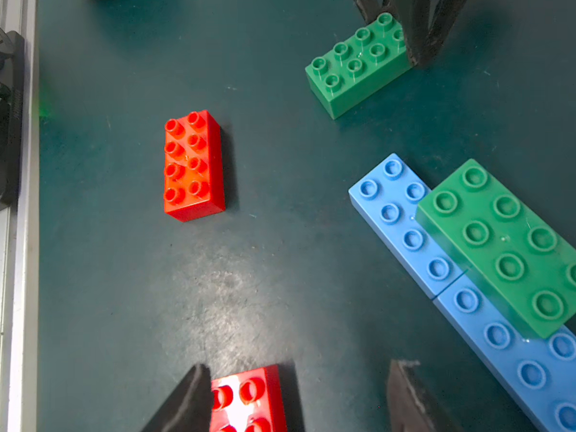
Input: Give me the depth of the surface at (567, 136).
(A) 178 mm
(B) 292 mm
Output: A
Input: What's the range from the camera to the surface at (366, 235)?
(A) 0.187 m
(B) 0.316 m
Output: A
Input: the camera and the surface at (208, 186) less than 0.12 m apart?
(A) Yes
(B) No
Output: B
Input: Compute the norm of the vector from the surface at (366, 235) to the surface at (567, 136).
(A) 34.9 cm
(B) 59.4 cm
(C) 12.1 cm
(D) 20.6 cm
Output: C
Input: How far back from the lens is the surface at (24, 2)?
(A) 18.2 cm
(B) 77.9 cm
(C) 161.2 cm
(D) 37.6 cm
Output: D
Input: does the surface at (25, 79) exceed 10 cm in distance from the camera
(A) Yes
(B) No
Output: A
